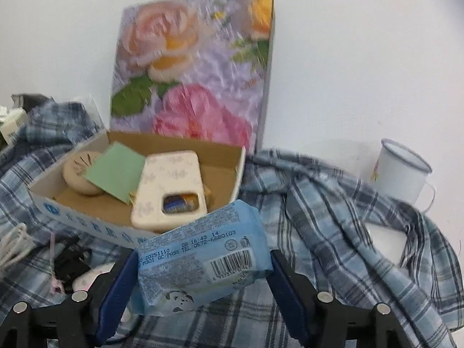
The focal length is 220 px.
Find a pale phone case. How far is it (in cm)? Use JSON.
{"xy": [169, 174], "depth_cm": 26.0}
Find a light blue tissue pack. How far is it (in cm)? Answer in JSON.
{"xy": [197, 263], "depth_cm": 9.7}
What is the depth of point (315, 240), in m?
0.202
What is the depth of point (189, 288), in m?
0.098
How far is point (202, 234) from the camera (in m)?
0.105
